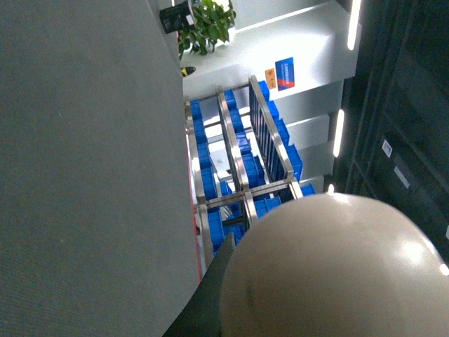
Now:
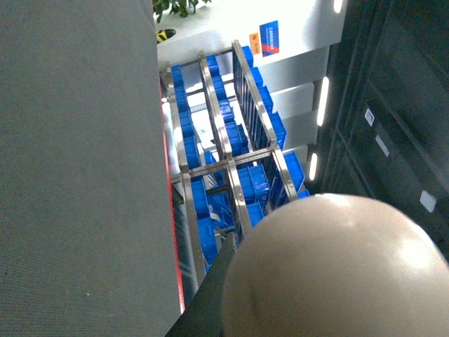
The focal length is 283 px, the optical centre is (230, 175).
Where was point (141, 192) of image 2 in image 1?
[170, 233]
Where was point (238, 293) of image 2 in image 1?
on the gripper
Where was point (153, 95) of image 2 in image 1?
[179, 135]
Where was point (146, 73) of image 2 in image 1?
[174, 115]
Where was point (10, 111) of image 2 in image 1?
[69, 168]
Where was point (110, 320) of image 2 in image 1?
out of view
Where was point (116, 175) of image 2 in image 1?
[149, 217]
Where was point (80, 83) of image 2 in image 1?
[121, 133]
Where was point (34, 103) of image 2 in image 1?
[87, 157]
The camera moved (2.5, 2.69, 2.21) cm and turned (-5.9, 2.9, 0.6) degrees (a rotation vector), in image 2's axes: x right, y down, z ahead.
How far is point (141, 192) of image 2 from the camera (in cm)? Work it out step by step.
Same point in image 1: (170, 233)
Lens distortion: small
Without the rotation = (170, 233) rotated by (5.9, -2.9, -0.6) degrees = (156, 204)
Disparity in x = 156 - 141 = 15 px
Pixels from centre = 156 - 230 = -74 px
Depth = (focal length × move right - pixels from centre × move ahead) / disparity = (283 × 2.5 - (-74) × 2.21) / 15 = (707.5 - (-163.54)) / 15 = 871.04 / 15 = 58.1 cm
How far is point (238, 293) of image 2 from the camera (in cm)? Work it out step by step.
Same point in image 1: it moves with the camera, so can't triangulate
Depth by eye ≈ 8.0 cm
